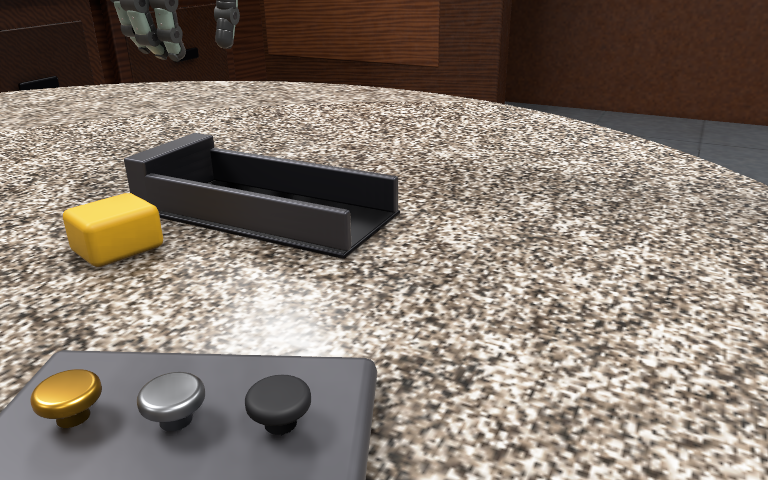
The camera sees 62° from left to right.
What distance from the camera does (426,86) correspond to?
419.8 cm

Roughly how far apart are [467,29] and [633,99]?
1.20 metres

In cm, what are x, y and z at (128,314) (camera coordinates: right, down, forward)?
(-20.0, 5.8, 49.7)

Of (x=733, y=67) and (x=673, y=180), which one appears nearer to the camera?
(x=673, y=180)

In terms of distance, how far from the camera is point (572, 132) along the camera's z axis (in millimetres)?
950

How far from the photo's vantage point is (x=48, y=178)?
2.597 feet

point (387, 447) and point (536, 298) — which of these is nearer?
point (387, 447)

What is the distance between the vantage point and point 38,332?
47.5 centimetres

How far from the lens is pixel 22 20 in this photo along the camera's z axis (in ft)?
7.47

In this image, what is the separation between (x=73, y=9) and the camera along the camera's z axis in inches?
96.42

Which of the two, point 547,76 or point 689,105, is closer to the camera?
point 689,105

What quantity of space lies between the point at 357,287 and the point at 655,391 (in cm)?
24.0

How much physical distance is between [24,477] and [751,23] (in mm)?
4318

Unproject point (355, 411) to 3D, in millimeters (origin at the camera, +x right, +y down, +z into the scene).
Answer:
(-16, 98, 364)

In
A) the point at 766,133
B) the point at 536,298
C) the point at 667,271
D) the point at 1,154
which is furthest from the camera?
the point at 766,133

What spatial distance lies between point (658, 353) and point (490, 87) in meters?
3.74

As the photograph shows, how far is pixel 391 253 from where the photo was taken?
58.8cm

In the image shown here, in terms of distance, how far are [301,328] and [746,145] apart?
12.165ft

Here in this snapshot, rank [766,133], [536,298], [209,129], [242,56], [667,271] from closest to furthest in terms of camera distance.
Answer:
[536,298]
[667,271]
[209,129]
[242,56]
[766,133]

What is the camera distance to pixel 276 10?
14.689 feet

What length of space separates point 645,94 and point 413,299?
4.07 meters

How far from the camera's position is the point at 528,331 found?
46.8cm

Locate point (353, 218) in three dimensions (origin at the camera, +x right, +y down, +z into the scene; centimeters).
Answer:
(-3.1, -2.2, 64.9)
